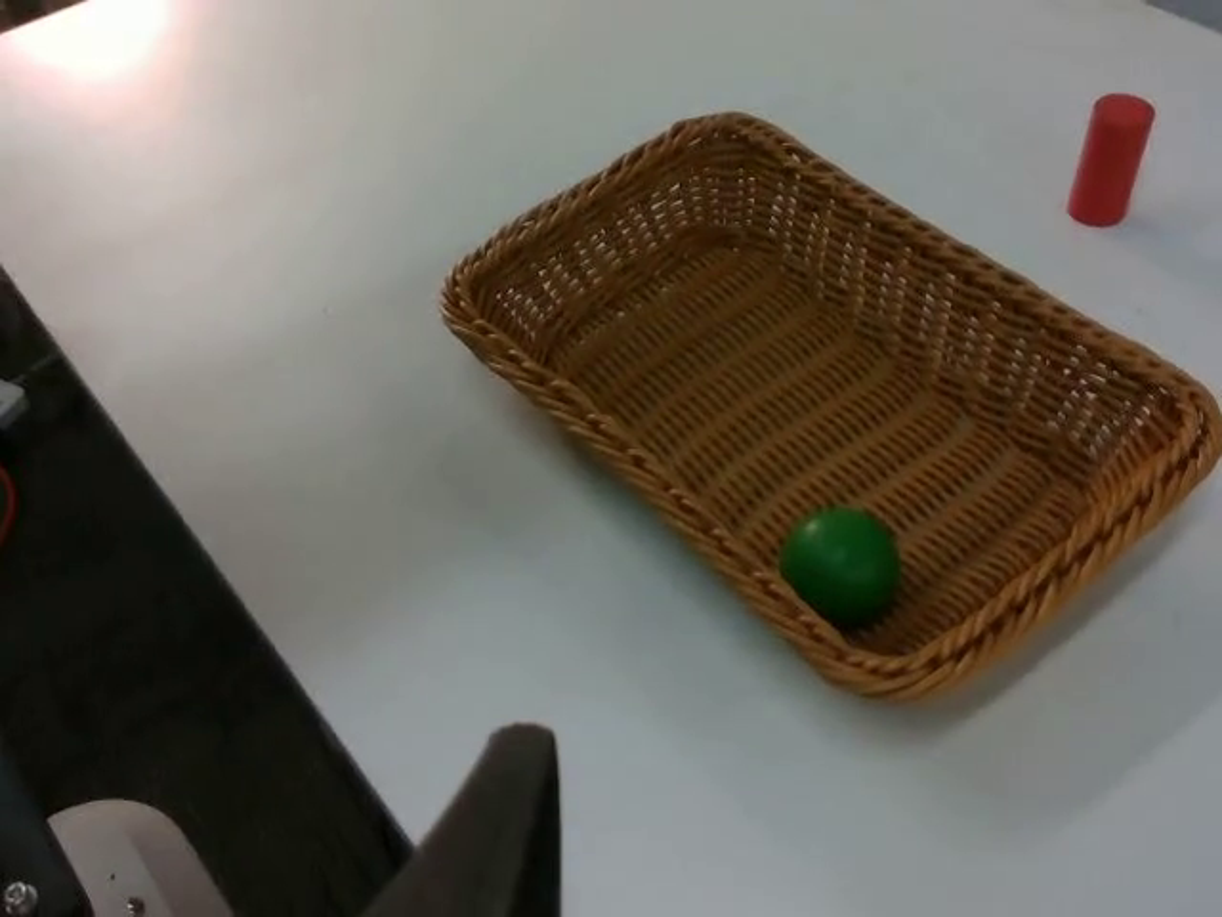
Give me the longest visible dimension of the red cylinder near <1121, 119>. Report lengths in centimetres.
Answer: 6.6 cm
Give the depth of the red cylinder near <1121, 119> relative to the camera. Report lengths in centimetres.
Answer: 57.3 cm
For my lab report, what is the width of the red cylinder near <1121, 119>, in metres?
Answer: 0.029 m
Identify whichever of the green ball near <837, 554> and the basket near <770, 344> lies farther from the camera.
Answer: the basket
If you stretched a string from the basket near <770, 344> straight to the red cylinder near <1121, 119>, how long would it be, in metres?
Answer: 0.204 m
